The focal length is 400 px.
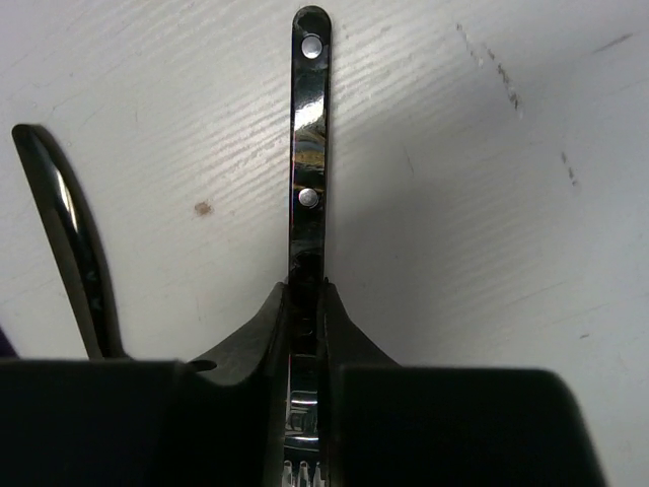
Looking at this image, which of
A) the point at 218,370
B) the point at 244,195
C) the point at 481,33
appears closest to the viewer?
the point at 218,370

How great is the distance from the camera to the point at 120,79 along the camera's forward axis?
13.6cm

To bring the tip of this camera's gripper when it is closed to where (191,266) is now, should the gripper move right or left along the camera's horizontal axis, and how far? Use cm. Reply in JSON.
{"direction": "left", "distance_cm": 4.5}

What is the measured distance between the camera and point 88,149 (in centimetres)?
14.4

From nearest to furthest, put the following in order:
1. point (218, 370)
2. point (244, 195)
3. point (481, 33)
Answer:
point (218, 370) → point (481, 33) → point (244, 195)

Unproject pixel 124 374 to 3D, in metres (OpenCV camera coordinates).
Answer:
(-0.017, 0.011, 0.034)

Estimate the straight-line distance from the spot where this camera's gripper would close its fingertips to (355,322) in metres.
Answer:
0.021

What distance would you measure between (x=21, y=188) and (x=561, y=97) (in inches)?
7.66

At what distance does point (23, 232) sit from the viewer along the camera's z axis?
0.156 m

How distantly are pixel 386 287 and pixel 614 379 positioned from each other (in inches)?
3.64

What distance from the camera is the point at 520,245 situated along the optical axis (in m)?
0.137

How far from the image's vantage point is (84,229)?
150mm

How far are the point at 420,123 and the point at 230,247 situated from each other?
0.080m

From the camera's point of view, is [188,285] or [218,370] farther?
[188,285]

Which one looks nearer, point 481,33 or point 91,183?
point 481,33

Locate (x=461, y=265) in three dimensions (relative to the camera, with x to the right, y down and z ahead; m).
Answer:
(0.049, 0.006, 0.142)

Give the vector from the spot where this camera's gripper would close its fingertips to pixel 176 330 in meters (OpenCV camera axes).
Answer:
(-0.054, 0.016, 0.012)

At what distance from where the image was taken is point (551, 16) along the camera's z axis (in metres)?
0.118

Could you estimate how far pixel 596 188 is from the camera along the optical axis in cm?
13.0

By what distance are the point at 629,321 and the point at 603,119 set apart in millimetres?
72

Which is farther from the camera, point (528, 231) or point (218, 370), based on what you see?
point (528, 231)

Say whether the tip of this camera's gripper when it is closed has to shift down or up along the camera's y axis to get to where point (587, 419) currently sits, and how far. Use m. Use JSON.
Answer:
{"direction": "down", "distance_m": 0.050}

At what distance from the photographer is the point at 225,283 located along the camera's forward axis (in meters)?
0.153

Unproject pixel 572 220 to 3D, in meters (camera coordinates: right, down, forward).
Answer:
(0.084, -0.010, 0.133)

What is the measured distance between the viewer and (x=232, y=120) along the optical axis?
13.6 cm

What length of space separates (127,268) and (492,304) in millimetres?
140
